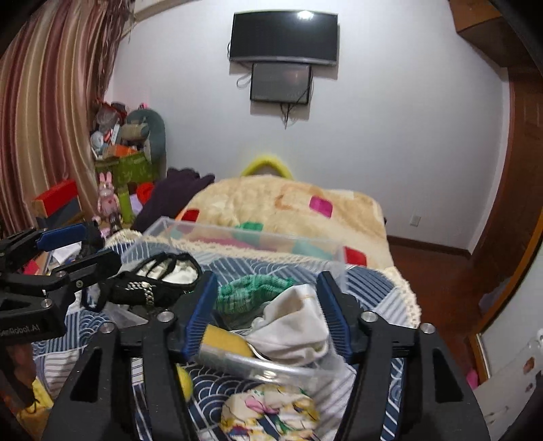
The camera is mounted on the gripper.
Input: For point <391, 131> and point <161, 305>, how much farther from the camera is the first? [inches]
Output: approx. 39.0 in
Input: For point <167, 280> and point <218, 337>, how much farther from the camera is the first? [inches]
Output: approx. 1.7 in
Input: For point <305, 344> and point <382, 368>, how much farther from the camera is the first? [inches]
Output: approx. 4.2 in
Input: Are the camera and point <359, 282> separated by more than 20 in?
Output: no
